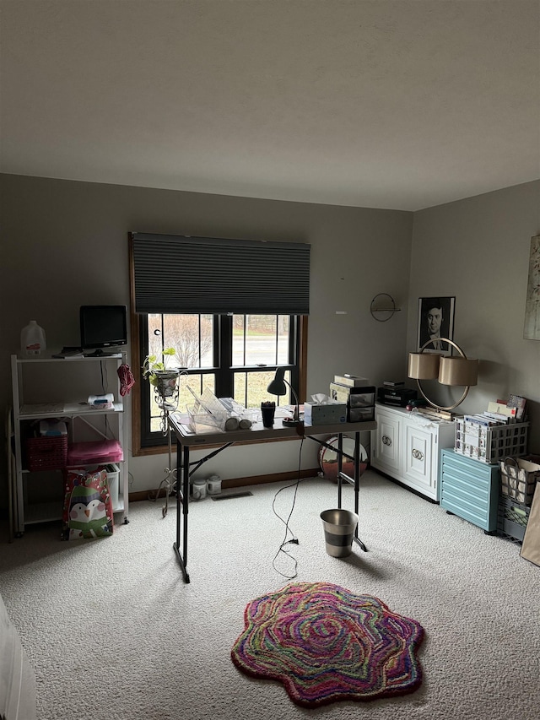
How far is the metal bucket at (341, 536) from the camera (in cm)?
350.4
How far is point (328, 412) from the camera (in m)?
3.455
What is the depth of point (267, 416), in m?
3.359
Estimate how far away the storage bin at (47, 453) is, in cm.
371.3
